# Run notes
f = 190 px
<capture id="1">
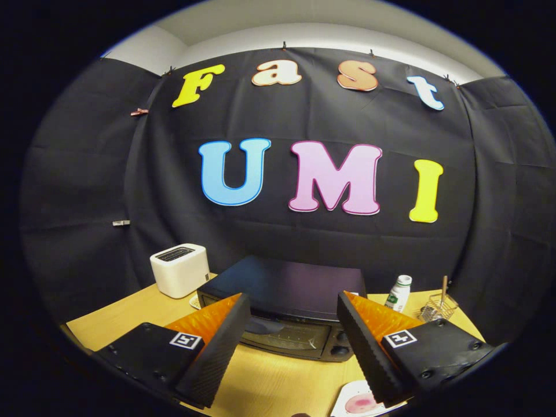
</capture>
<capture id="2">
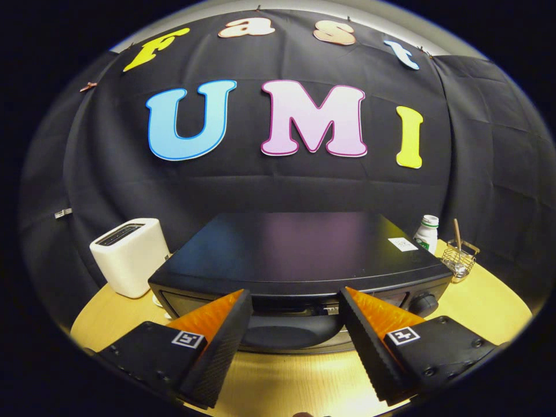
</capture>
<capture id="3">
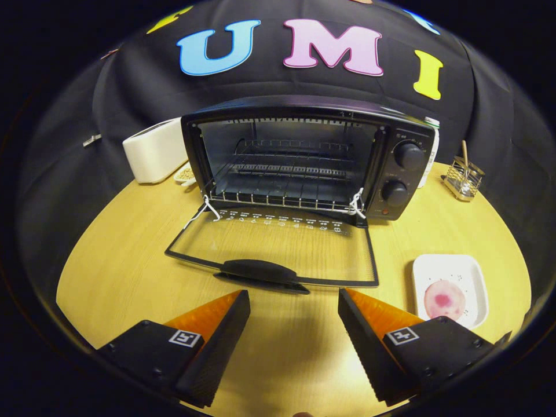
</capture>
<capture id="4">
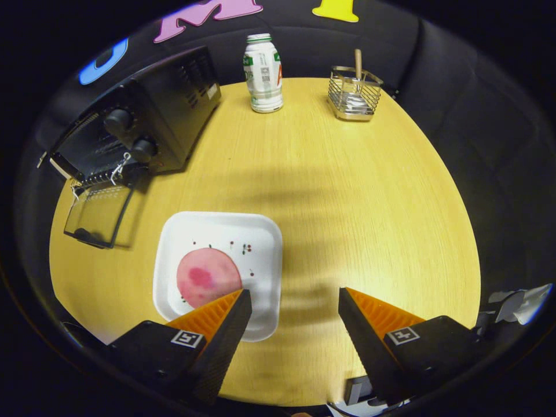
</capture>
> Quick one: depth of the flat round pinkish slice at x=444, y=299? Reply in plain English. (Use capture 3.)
In camera coordinates, the flat round pinkish slice at x=444, y=299 has a depth of 14.9 centimetres.
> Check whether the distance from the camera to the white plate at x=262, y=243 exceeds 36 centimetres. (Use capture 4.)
no
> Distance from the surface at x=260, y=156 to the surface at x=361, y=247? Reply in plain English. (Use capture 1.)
From the surface at x=361, y=247 to the surface at x=260, y=156 it is 57.6 centimetres.
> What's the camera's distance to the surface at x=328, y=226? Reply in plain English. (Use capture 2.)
Looking through the camera, the surface at x=328, y=226 is about 26.2 centimetres away.
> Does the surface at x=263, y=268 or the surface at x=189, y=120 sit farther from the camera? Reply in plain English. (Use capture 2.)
Of the surface at x=263, y=268 and the surface at x=189, y=120, the camera is farther from the surface at x=189, y=120.
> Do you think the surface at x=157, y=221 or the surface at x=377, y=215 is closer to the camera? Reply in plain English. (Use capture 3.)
Of the surface at x=157, y=221 and the surface at x=377, y=215, nearest the camera position is the surface at x=377, y=215.
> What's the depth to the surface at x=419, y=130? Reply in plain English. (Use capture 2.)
Judging by eye, the surface at x=419, y=130 is 57.4 centimetres from the camera.
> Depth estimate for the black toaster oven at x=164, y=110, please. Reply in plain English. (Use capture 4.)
Seen from the camera, the black toaster oven at x=164, y=110 lies at a depth of 17.7 centimetres.
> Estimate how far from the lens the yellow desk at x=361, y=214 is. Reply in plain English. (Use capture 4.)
From where the picture was taken, the yellow desk at x=361, y=214 is about 21.1 centimetres away.
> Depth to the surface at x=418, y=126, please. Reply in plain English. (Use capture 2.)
The z-distance from the camera to the surface at x=418, y=126 is 57.0 centimetres.
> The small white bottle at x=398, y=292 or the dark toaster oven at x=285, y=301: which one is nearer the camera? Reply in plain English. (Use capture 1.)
For the small white bottle at x=398, y=292 versus the dark toaster oven at x=285, y=301, closer to the camera is the dark toaster oven.
